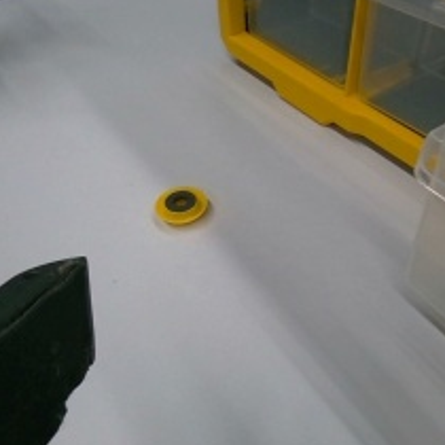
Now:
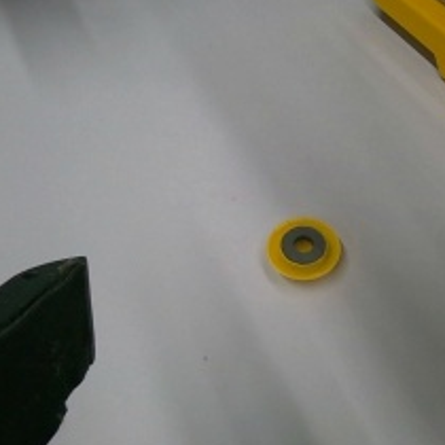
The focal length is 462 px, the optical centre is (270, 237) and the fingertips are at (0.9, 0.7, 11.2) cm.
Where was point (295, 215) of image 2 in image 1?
[174, 185]
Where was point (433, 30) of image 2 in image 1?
[269, 66]
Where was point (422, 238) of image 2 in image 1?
[269, 192]
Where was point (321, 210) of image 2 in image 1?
[193, 182]
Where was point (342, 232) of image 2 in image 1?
[208, 191]
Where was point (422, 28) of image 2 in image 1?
[262, 65]
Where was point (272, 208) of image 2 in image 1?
[158, 186]
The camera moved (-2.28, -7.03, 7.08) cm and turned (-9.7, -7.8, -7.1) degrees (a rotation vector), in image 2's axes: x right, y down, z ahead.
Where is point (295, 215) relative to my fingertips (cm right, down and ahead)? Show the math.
In image 1: (174, 185)
Lens distortion: small
Without the rotation = (174, 185) rotated by (9.7, 7.8, 7.1) degrees = (248, 97)
Disparity in y = 97 - 215 = -118 px
Pixels from centre = 97 - 237 = -140 px
Depth = (focal length * move down - pixels from centre * move ahead) / disparity = (462 * (-7.03) - (-140) * 7.08) / (-118) = (-3247.86 - (-991.2)) / (-118) = -2256.66 / (-118) = 19.1 cm
Right of the camera = (x - centre x) * depth / focal length = (295 - 270) * 19.1 / 462 = 1.0 cm
Down from the camera = (y - centre y) * depth / focal length = (215 - 237) * 19.1 / 462 = -0.9 cm
Offset = (right, down, depth) - fingertips = (1.0, -0.9, 19.1) - (0.9, 0.7, 11.2) = (0.1, -1.6, 7.9) cm
Between the fingers? no
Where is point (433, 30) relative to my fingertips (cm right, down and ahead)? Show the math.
In image 1: (269, 66)
Lens distortion: small
Without the rotation = (269, 66) rotated by (9.7, 7.8, 7.1) degrees = (363, -27)
Disparity in x = 363 - 433 = -70 px
Pixels from centre = 363 - 270 = 93 px
Depth = (focal length * move right - pixels from centre * move ahead) / disparity = (462 * (-2.28) - 93 * 7.08) / (-70) = (-1053.36 - 658.44) / (-70) = -1711.8 / (-70) = 24.5 cm
Right of the camera = (x - centre x) * depth / focal length = (433 - 270) * 24.5 / 462 = 8.6 cm
Down from the camera = (y - centre y) * depth / focal length = (30 - 237) * 24.5 / 462 = -11.0 cm
Offset = (right, down, depth) - fingertips = (8.6, -11.0, 24.5) - (0.9, 0.7, 11.2) = (7.7, -11.7, 13.3) cm
Between the fingers? no
